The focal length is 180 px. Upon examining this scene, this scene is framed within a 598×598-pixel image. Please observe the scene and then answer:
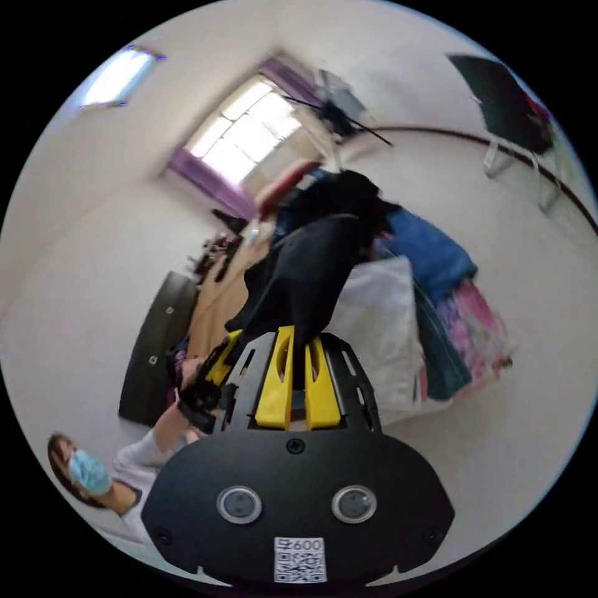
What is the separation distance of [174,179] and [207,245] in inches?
97.20

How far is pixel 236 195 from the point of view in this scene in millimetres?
3768

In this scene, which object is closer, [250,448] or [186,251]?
[250,448]

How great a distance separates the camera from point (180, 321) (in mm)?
2075

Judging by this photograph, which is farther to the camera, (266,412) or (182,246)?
(182,246)

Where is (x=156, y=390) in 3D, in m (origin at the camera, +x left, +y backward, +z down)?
(1.520, -1.427, 0.907)

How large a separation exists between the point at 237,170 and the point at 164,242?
269.8 centimetres

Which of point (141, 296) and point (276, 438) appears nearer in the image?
point (276, 438)

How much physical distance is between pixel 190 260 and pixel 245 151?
310.2cm

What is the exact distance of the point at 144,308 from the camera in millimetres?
1773

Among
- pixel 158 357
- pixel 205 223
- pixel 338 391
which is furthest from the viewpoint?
pixel 205 223

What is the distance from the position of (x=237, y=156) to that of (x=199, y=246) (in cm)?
256.3

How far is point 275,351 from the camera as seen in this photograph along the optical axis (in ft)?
0.298

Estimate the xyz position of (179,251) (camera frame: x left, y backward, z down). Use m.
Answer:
(2.085, -2.654, -0.988)

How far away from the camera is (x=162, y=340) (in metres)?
1.769

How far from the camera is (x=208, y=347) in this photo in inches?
53.76

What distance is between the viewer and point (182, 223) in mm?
2979

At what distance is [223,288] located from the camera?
5.501ft

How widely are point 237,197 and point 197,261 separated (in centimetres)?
217.9

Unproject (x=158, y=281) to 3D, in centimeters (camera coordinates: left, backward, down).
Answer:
(201.4, -209.4, -37.2)

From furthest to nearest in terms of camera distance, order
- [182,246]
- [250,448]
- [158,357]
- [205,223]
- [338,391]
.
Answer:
[205,223] → [182,246] → [158,357] → [338,391] → [250,448]

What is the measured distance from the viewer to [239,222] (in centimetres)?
401.4

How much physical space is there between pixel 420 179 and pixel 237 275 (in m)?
2.087
